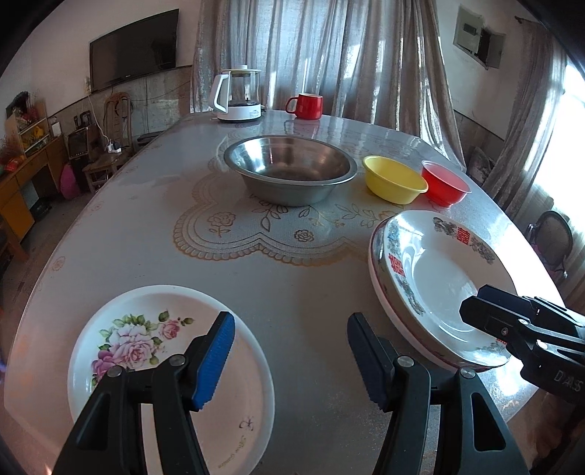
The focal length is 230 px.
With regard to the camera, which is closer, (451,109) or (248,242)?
(248,242)

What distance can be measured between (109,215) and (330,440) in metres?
0.365

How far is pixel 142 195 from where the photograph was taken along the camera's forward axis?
0.284 meters

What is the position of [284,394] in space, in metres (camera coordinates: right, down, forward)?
(-0.006, 0.107, 0.128)

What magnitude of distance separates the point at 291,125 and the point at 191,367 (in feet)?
2.133

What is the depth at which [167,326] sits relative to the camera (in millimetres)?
143

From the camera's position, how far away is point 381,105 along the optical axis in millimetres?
1519

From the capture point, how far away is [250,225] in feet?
0.826

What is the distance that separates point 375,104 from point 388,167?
5.182 ft

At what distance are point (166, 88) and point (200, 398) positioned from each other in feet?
7.307

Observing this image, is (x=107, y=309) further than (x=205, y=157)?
No

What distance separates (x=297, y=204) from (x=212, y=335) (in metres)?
0.210

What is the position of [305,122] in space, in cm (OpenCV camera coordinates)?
(4.0, -36.5, 64.8)

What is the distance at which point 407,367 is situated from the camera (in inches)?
2.56

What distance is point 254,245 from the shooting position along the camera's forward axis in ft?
0.756

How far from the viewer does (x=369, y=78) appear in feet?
4.620

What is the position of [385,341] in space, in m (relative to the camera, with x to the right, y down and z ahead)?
(0.040, 0.044, 0.084)

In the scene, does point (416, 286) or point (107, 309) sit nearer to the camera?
point (107, 309)

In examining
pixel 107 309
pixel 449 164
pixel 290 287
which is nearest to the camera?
pixel 107 309

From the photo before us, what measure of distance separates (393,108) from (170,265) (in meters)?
1.906

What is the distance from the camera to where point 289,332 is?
6.47 inches

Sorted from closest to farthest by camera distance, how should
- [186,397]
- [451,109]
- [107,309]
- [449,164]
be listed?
[186,397] → [107,309] → [449,164] → [451,109]

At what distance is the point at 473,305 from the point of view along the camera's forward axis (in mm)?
109
